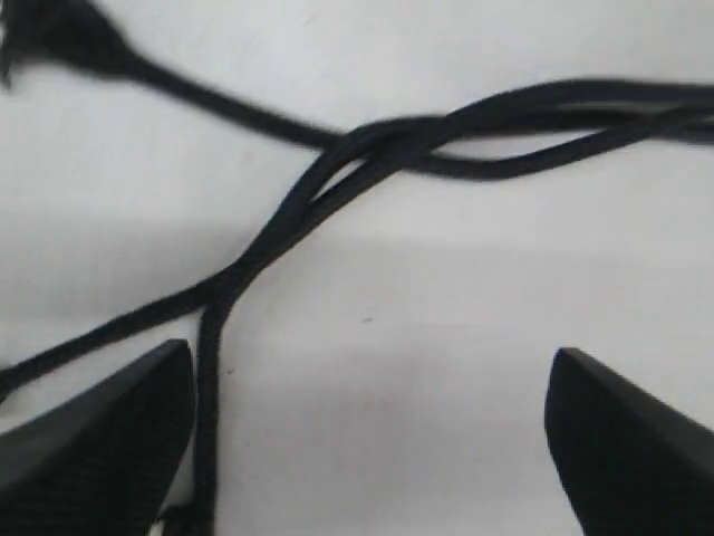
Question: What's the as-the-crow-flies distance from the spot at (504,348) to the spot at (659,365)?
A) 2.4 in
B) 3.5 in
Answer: A

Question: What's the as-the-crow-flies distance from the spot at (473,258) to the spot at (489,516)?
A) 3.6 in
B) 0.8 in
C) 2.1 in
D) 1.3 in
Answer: A

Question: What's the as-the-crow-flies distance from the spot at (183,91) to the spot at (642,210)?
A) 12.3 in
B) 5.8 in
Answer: B

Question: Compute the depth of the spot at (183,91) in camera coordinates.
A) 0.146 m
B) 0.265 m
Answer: A

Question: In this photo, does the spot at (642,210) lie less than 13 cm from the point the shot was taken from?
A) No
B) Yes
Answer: A

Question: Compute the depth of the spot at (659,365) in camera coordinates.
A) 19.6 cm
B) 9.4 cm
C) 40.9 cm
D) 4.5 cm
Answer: A

